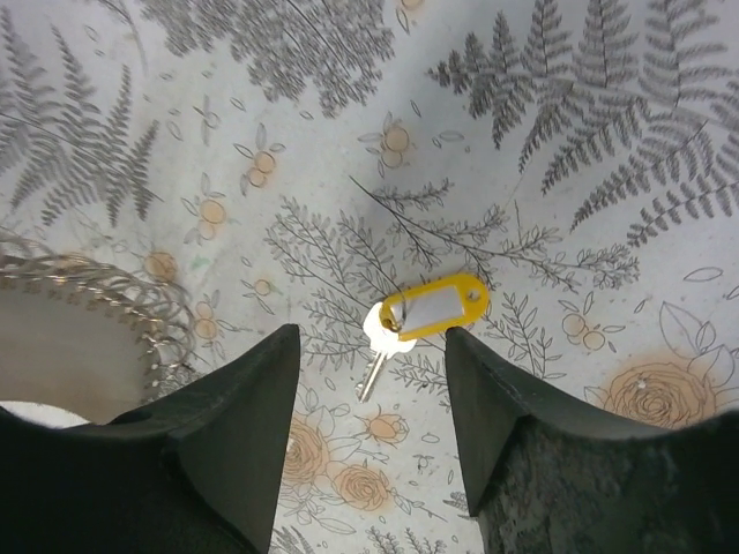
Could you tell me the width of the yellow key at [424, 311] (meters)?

0.022 meters.

